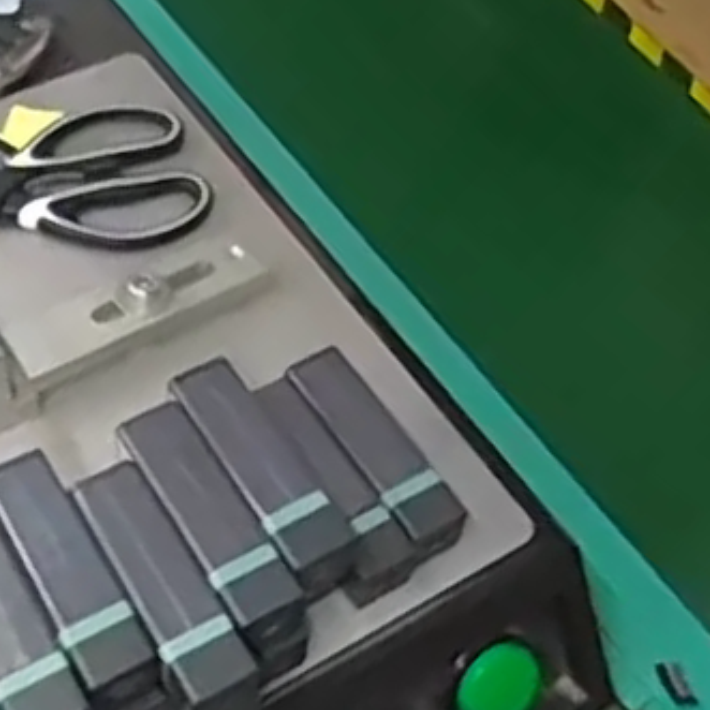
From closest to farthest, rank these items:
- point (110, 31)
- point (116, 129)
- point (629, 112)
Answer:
point (116, 129) < point (110, 31) < point (629, 112)

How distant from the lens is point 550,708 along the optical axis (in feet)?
1.710

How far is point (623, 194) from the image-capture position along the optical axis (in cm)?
206.4

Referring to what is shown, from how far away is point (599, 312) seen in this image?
2.193 meters

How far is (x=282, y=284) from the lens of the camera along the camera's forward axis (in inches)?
21.76

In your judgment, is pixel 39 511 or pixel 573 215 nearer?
pixel 39 511

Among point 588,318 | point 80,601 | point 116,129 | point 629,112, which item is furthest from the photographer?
point 588,318

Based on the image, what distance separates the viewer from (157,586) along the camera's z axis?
0.411 m

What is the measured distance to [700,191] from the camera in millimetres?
1939

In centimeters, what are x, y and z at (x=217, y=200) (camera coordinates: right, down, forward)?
(-6.4, -7.2, 58.1)

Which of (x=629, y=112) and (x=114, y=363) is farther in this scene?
(x=629, y=112)

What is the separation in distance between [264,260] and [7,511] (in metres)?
0.184

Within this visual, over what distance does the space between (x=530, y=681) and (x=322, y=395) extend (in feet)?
0.449

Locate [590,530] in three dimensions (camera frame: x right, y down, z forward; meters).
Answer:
(0.109, 0.082, 0.602)

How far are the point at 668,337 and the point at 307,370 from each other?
1694mm

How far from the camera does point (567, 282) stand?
2.246 meters

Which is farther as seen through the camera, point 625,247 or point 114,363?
point 625,247

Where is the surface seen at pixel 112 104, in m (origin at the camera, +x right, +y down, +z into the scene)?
(-0.121, -0.125, 0.616)

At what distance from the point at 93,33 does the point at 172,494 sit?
0.322 meters

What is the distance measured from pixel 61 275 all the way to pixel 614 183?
5.359 feet

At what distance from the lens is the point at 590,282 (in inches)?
86.25

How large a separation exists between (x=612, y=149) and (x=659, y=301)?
0.259m

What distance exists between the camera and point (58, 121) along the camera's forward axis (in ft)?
1.995
